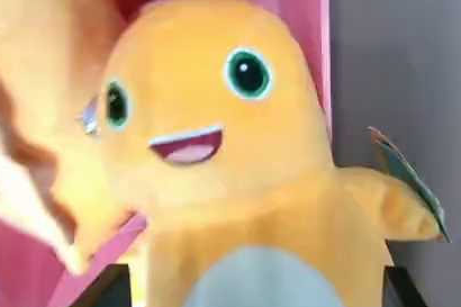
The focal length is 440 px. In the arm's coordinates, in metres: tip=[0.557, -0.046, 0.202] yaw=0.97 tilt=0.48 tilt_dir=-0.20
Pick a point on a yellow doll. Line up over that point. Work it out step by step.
Yellow doll: pixel (267, 255)
Spot straight below the gripper: (245, 192)
Error right in the picture: about 0.006 m
Error up in the picture: about -0.027 m
Picture right, in the arm's axes = (cos(yaw), sin(yaw)) = (cos(0.97), sin(0.97)) = (0.565, 0.825)
Picture up, in the arm's axes = (-sin(yaw), cos(yaw)) = (-0.825, 0.565)
Move = error right * picture right + error up * picture up = 0.006 * (0.565, 0.825) + (-0.027) * (-0.825, 0.565) = (0.026, -0.010) m
Target = tip + move = (0.557, -0.046) + (0.026, -0.010) = (0.583, -0.056) m
Length of the move = sqrt(0.026^2 + (-0.010)^2) = 0.028 m
Lined up to begin with (within 0.02 m)? 0.028 >= 0.02, so no
